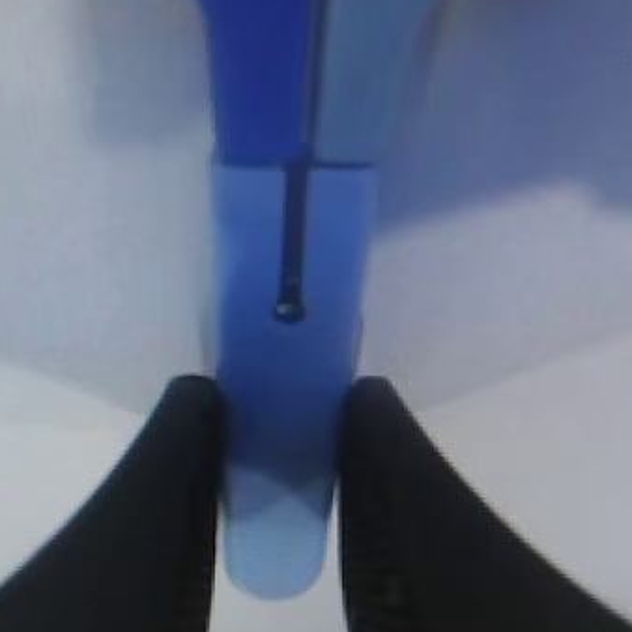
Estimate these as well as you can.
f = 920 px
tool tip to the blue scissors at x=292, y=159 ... 0.04 m
